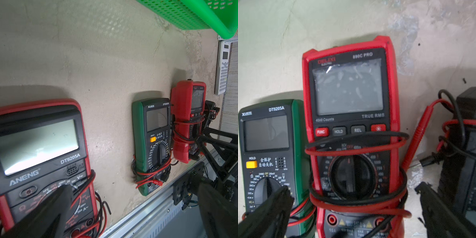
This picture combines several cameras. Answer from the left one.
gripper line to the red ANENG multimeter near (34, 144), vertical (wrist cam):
up 1.1cm
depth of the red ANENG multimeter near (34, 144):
12.1cm
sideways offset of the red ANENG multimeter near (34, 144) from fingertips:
left 9.3cm
